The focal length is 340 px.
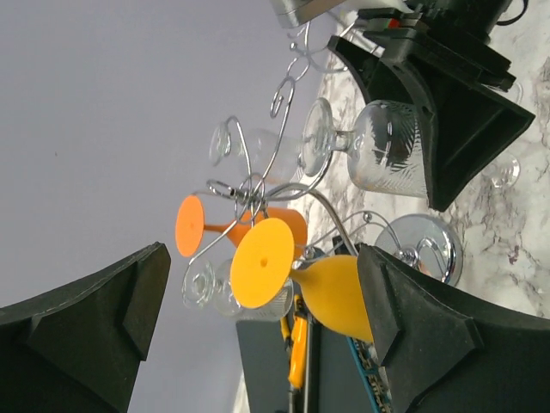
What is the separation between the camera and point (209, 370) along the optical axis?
762 mm

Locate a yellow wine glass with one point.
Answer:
[339,297]

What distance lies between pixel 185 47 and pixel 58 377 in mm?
729

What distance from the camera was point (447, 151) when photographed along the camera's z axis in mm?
217

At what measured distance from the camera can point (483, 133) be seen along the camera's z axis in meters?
0.21

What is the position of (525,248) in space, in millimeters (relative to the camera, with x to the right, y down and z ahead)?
(314, 48, 423)

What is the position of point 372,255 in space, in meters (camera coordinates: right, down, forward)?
(0.038, 0.018, 0.135)

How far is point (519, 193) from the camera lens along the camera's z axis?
446mm

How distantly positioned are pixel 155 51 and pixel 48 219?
373 millimetres

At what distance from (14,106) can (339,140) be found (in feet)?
1.86

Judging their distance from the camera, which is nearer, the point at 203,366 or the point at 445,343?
the point at 445,343

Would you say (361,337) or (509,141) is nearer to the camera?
(509,141)

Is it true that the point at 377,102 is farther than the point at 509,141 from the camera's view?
Yes

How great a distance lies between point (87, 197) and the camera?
0.61m

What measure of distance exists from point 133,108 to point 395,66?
0.58m

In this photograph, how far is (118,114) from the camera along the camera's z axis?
625 millimetres

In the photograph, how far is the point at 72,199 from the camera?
593 millimetres

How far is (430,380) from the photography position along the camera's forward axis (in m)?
0.08
